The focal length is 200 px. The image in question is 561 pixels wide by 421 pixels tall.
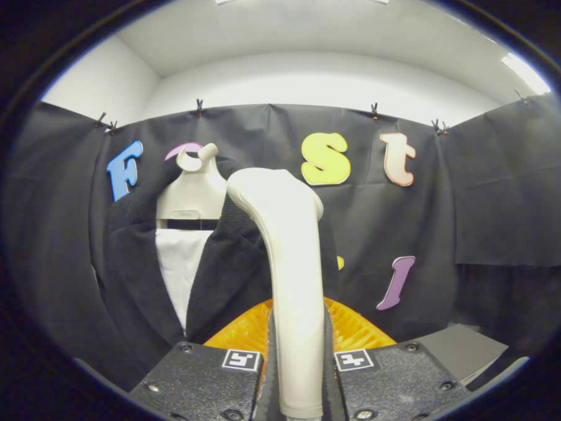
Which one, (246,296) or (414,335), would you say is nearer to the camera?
(246,296)

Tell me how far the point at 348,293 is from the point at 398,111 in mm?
977

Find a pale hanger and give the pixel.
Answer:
[192, 191]

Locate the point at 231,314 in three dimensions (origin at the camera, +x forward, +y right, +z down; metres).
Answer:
(0.222, -0.066, 0.149)

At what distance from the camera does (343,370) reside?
50 millimetres

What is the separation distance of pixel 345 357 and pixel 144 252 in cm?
28.0

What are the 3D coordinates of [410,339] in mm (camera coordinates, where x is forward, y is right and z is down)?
(657, 632, 733)

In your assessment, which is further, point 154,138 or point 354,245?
point 154,138

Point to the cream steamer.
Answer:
(290, 271)

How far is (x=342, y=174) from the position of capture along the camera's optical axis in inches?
27.91

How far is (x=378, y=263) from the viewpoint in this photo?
0.680m

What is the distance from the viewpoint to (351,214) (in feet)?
2.264

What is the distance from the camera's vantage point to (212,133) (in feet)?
2.474

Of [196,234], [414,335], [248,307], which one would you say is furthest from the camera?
[414,335]

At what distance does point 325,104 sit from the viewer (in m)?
0.769

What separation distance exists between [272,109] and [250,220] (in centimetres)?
71.2

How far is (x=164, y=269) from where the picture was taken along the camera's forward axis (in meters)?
0.241

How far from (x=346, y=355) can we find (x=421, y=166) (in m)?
0.933

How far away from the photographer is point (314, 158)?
716 mm

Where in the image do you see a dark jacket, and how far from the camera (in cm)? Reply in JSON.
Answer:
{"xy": [223, 271], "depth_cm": 22.9}
